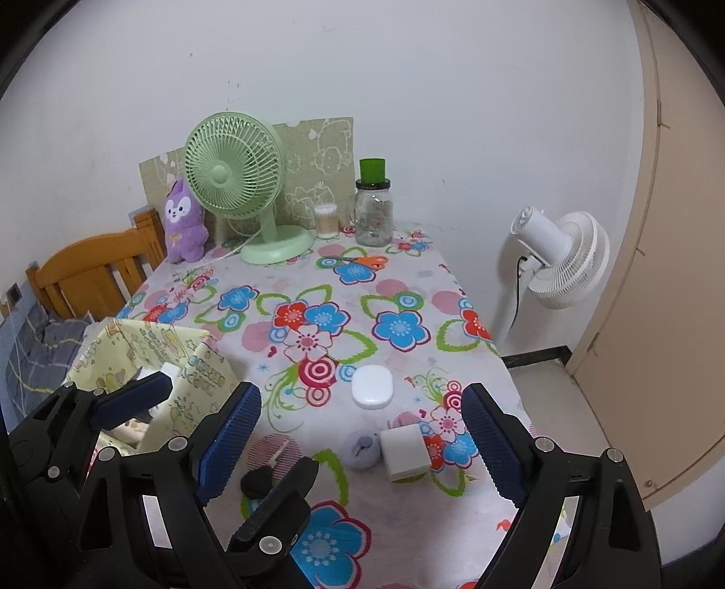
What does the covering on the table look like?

It is a white cloth with a colourful pattern of flowers and leaves.

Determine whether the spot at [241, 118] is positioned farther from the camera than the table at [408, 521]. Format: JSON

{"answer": true}

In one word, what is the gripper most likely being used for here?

Grasping

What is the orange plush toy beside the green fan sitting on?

The plush toy is purple, not orange.

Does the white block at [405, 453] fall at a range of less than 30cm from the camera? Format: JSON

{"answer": true}

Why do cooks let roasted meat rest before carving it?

Resting helps the meat hold on to its juices when it is cut.

